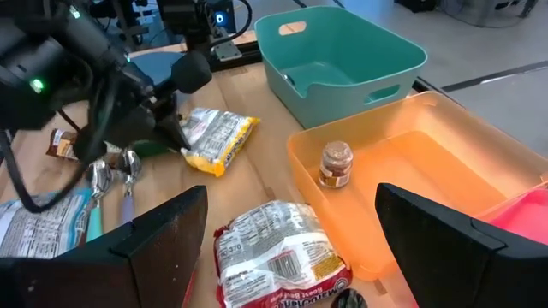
Note to self: check how much farther the surface at column 346, row 219 is from the camera than the surface at column 135, row 125. Answer: 7.6 cm.
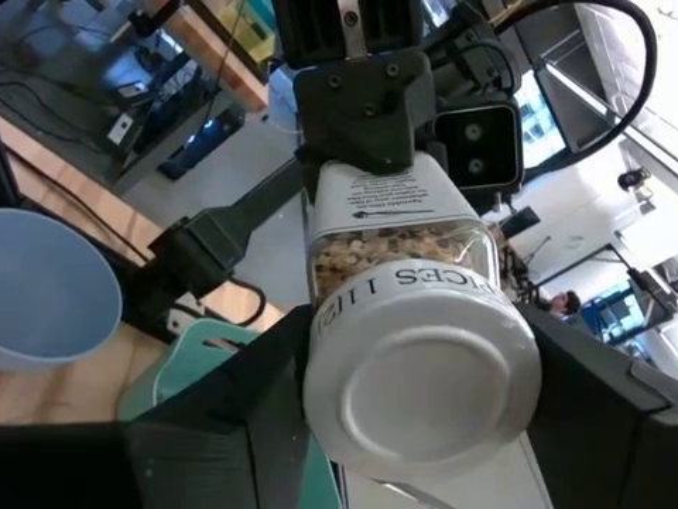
Note to self: check how much farther the surface at column 541, row 60 is from the camera than the surface at column 245, row 398. Answer: 423.9 cm.
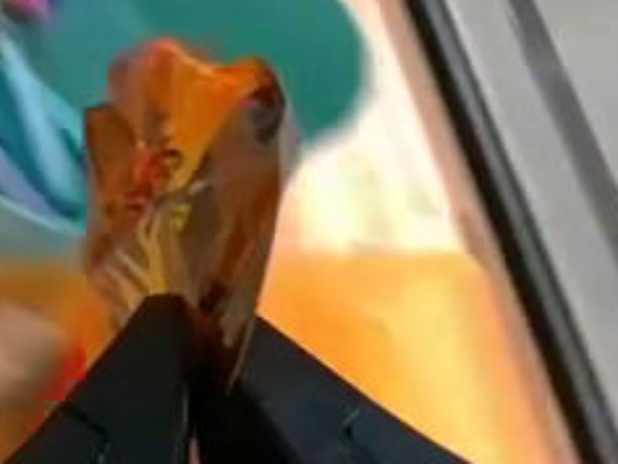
Note to self: check how much farther the surface at column 598, row 93 is from the camera than the surface at column 124, row 237. Answer: 189.9 cm.
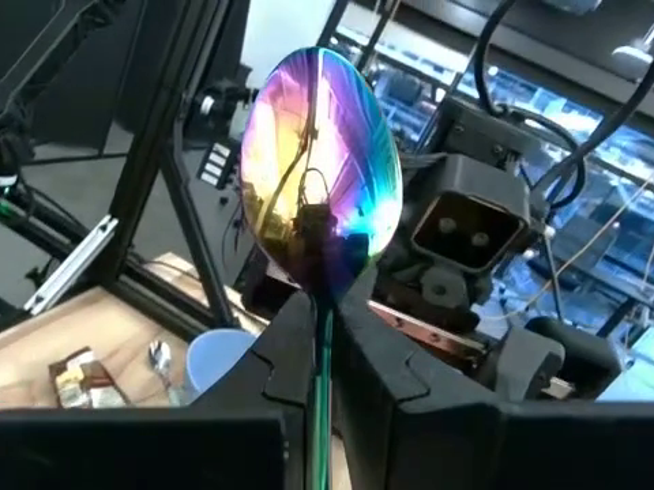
Note to self: check how much farther the surface at column 628, row 63 is from the camera than the surface at column 56, row 52. Answer: 333.8 cm.
